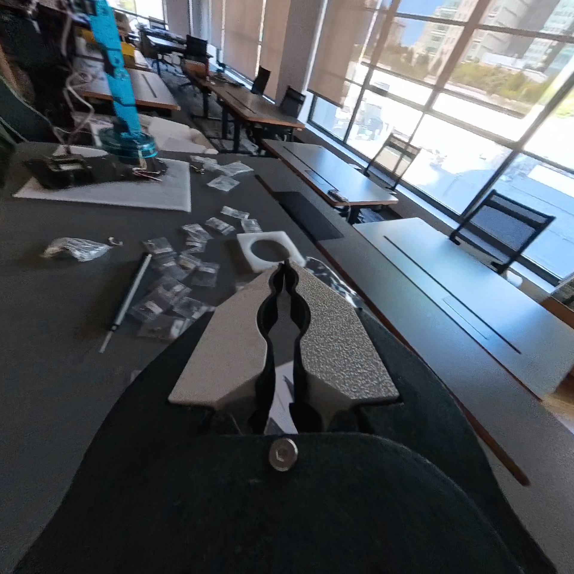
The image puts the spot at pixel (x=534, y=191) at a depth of 8.1 ft.
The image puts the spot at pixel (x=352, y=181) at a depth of 7.1 ft.
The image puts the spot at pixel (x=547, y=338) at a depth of 4.0 ft.
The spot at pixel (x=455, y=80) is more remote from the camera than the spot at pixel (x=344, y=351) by 9.0 ft.
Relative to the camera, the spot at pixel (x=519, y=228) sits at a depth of 5.8 ft.
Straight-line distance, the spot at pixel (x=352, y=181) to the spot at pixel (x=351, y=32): 10.8 ft.
